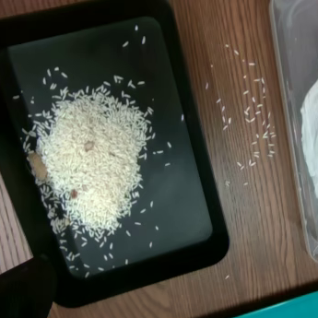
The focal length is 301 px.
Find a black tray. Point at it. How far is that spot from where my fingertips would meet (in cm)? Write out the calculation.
Where the fingertips would meet: pixel (196, 272), depth ≈ 9.5 cm
Black tray: pixel (208, 212), depth ≈ 34.2 cm
Ahead = object depth − fingertip depth = 34.2 − 9.5 = 24.7 cm
Right of the fingertips ≈ 1.1 cm
Down from the fingertips ≈ 1.8 cm
Distance = √(ahead² + right² + down²) = √(24.7² + 1.1² + 1.8²) = 24.8 cm
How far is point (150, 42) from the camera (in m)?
0.303
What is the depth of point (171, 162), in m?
0.326
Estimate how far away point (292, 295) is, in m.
0.377
